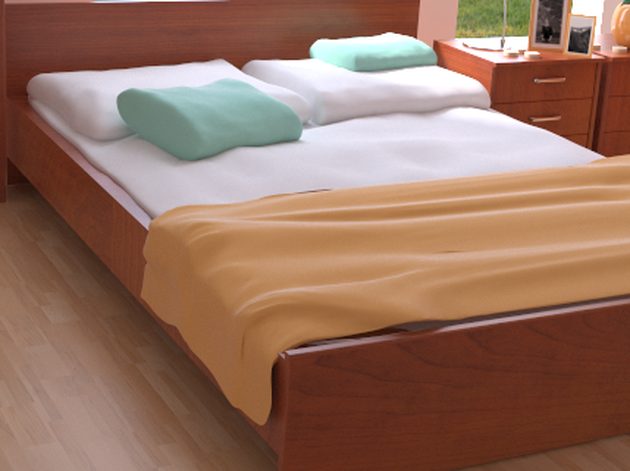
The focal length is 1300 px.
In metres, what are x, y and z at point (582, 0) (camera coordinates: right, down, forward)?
(1.08, -0.95, 5.23)

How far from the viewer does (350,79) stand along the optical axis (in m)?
3.86

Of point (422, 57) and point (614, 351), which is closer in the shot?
point (614, 351)

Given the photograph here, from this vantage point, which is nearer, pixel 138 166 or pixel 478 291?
pixel 478 291

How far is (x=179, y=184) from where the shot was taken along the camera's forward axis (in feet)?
10.0

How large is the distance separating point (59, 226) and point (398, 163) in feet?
3.28

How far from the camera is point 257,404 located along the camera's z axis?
2348 mm

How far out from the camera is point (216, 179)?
312 centimetres

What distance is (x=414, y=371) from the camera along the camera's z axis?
7.83 feet

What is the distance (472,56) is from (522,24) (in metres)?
2.92

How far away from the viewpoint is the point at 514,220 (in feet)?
9.47

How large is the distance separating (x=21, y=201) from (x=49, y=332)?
0.96 metres

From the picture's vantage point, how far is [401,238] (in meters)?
2.75

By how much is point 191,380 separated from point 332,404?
56cm

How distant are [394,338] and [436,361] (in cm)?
11

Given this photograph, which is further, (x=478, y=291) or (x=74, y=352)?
(x=74, y=352)

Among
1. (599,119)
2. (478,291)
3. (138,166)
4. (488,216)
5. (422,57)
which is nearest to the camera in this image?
(478,291)

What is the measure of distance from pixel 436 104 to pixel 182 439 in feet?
5.49

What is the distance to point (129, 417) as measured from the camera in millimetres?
2631

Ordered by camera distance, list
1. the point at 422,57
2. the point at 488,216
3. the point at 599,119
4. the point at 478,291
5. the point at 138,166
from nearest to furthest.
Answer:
the point at 478,291, the point at 488,216, the point at 138,166, the point at 422,57, the point at 599,119

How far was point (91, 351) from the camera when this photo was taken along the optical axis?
2.91 metres

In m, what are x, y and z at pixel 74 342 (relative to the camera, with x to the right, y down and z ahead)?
(-0.54, 0.24, 2.95)

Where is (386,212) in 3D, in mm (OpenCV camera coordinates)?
(159, -53, 2886)
